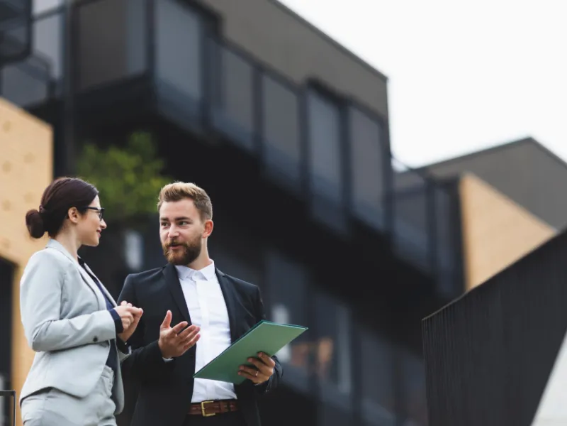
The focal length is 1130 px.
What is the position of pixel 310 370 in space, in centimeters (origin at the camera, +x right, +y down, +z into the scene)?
(36, 208, 1501)

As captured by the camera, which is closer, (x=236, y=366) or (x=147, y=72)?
(x=236, y=366)

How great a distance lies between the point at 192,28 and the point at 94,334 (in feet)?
34.9

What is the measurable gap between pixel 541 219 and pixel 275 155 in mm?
11887

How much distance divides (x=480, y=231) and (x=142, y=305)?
51.0 ft

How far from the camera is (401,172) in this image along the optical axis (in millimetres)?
17438

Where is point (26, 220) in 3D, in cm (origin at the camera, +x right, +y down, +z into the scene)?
(-97, 3, 427)

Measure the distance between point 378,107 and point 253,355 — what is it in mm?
17675

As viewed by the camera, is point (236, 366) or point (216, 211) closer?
point (236, 366)

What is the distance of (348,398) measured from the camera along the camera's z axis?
51.4 feet

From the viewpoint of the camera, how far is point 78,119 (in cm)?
1399

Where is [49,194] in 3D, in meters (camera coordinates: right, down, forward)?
(-0.88, -0.07, 4.26)

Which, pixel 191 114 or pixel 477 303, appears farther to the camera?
pixel 191 114

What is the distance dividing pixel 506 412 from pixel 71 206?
5.78 ft

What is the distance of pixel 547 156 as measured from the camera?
85.9 feet

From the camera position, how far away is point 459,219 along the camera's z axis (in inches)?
763

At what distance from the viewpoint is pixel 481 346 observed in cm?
423

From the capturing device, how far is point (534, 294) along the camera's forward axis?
404 centimetres

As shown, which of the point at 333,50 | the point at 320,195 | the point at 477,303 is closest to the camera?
the point at 477,303

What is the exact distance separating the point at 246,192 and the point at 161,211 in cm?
1077

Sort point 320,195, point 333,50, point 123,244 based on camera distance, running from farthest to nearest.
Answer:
point 333,50 → point 320,195 → point 123,244

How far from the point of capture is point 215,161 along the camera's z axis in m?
14.9

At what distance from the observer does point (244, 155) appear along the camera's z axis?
15031 mm
